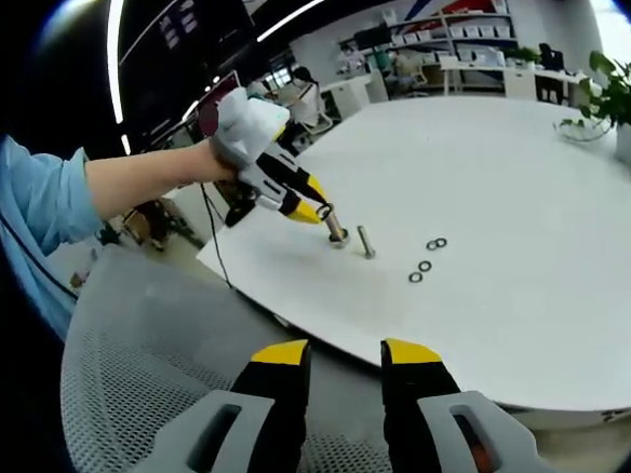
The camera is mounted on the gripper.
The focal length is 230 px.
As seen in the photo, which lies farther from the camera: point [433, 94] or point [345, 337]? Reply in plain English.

Point [433, 94] is further.

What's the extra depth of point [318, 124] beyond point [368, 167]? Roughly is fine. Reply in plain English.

The gap is 74 inches.

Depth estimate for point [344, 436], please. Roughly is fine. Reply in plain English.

7 inches or so.

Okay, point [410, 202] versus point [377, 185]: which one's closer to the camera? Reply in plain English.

Point [410, 202] is in front.

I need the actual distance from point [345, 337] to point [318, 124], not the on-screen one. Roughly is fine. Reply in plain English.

103 inches or so.

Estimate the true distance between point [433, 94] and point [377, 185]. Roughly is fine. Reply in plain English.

roughly 173 inches

